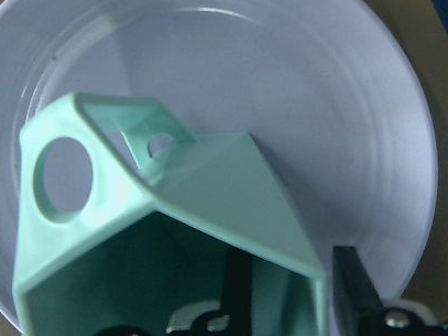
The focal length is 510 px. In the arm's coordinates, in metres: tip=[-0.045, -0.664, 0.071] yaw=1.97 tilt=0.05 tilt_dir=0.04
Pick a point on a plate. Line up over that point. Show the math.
Plate: at (217, 24)
Where the gripper would land: (292, 278)
Error right in the image ≈ -0.027 m
Error up in the image ≈ 0.078 m
Image right, in the arm's axes = (cos(yaw), sin(yaw)) = (cos(1.97), sin(1.97)) = (-0.389, 0.921)
Image up, in the arm's axes = (-sin(yaw), cos(yaw)) = (-0.921, -0.389)
Move = error right × image right + error up × image up = -0.027 × (-0.389, 0.921) + 0.078 × (-0.921, -0.389) = (-0.061, -0.055) m
Target = tip + move = (-0.045, -0.664) + (-0.061, -0.055) = (-0.106, -0.719) m
Length of the move = √((-0.061)² + (-0.055)²) = 0.082 m
Already lined up (within 0.02 m)? 0.082 ≥ 0.02, so no
